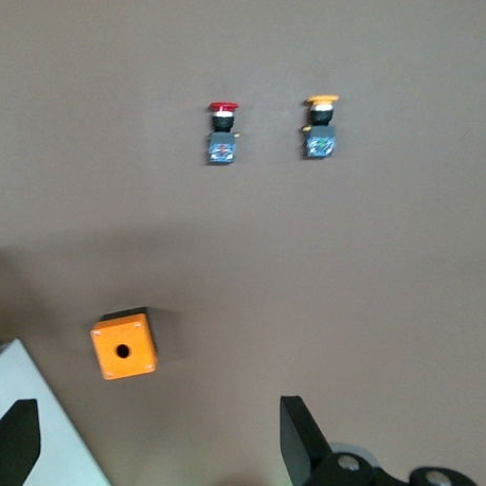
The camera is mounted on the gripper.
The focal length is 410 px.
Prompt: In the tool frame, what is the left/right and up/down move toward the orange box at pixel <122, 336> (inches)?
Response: left: 2.9 in / down: 3.9 in

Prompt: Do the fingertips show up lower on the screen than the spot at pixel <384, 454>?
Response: no

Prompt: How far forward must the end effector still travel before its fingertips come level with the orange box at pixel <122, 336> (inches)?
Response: 15.7 in

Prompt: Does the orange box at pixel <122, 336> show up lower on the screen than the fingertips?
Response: no

